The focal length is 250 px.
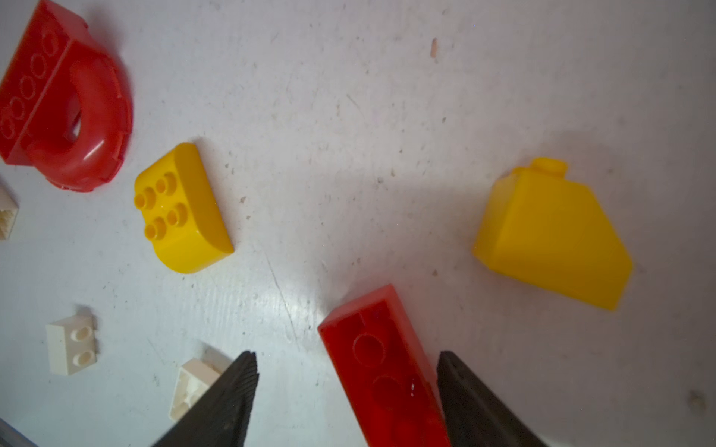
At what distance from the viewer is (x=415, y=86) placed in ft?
0.362

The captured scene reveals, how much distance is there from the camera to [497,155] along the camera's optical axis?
0.102 metres

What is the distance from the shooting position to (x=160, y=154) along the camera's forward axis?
156 millimetres

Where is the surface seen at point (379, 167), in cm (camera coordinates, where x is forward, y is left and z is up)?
(11.6, -1.6, 2.4)

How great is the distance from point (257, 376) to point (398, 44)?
0.142 meters

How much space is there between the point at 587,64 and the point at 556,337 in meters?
0.098

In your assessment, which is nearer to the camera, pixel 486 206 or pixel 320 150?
pixel 486 206

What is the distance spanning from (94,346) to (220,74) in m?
0.201

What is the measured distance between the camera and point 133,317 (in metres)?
0.170

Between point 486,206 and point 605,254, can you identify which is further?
point 486,206

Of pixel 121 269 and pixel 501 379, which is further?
pixel 121 269

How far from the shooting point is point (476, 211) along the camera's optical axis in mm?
105

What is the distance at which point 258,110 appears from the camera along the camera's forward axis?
5.27 inches

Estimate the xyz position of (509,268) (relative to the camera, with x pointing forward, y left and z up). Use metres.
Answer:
(0.076, -0.050, -0.013)

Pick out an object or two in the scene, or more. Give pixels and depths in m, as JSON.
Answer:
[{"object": "long red brick", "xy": [383, 368], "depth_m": 0.097}, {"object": "yellow sloped brick", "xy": [549, 235], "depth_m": 0.073}]

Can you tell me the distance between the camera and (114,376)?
17.8 centimetres

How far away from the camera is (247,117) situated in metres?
0.136

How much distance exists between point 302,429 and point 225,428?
0.080 m
